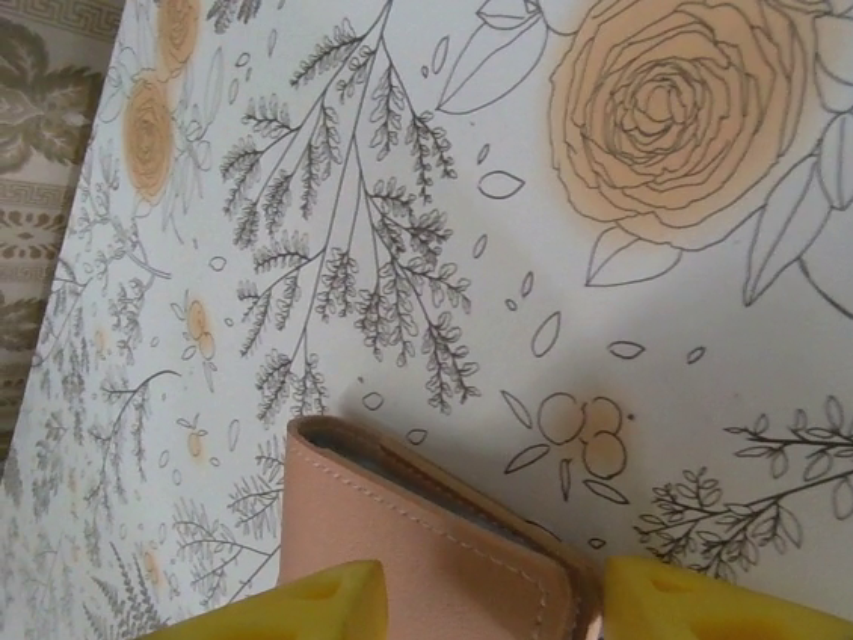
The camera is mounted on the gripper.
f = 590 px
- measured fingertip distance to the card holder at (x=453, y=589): 0.8 cm
